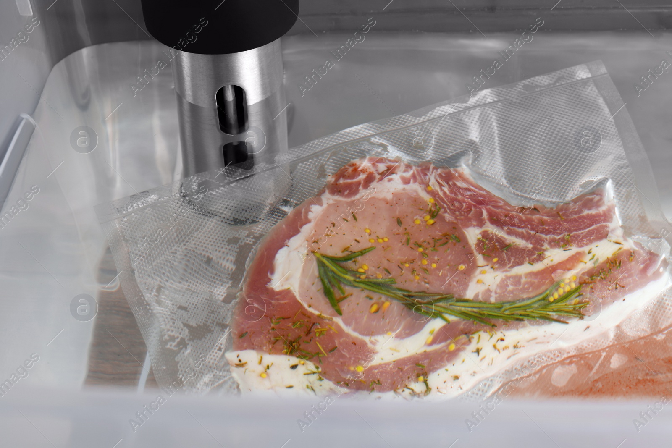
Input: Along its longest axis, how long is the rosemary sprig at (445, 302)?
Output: 115 mm
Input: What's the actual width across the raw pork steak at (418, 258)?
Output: 105 mm
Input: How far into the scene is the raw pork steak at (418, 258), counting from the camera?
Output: 337 mm
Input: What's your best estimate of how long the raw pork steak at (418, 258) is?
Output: 190 mm
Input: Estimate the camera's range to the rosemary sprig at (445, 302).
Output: 332 mm
